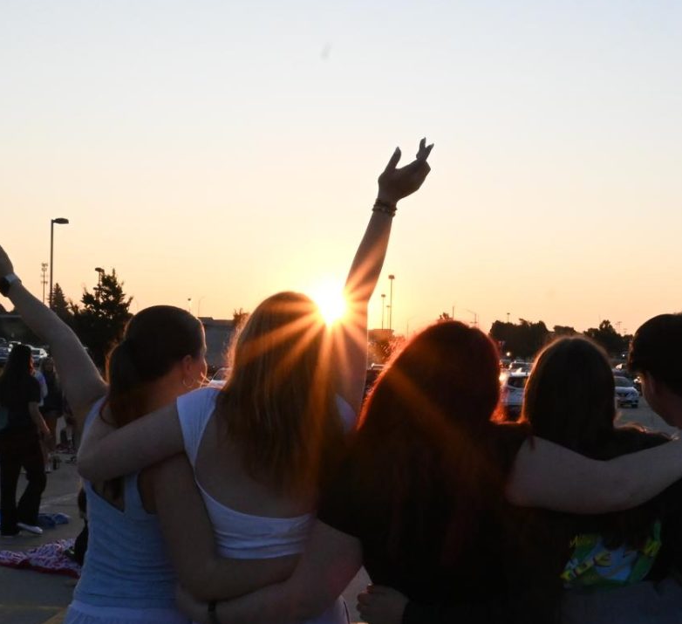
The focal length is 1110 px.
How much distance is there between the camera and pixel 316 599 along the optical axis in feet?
8.92

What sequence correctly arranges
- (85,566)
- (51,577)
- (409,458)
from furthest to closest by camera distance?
(51,577) > (85,566) > (409,458)

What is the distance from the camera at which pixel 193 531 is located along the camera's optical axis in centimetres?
282

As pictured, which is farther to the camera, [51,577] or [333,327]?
[51,577]

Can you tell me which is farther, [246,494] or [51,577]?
[51,577]

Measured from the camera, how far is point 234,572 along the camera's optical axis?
2.77m

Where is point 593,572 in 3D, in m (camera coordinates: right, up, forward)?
(0.60, -0.62, 2.63)

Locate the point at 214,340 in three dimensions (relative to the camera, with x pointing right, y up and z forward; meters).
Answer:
(-4.05, -0.93, 35.52)

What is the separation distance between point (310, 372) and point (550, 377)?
0.59m

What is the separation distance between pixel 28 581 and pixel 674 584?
723 centimetres

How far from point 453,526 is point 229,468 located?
0.61m

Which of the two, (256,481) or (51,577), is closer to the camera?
(256,481)

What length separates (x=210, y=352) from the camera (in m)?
38.0

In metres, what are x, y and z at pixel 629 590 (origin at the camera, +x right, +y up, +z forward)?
(0.69, -0.67, 2.66)

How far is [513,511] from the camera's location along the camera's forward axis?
100 inches

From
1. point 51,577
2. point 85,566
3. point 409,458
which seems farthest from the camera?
point 51,577

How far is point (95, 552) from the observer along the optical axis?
310 centimetres

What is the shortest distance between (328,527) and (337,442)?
0.21 metres

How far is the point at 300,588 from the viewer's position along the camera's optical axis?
2.71 meters

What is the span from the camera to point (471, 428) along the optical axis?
8.49 feet

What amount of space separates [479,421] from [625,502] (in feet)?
1.24

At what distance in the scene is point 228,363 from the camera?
9.72 ft

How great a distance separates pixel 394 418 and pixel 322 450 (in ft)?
0.78
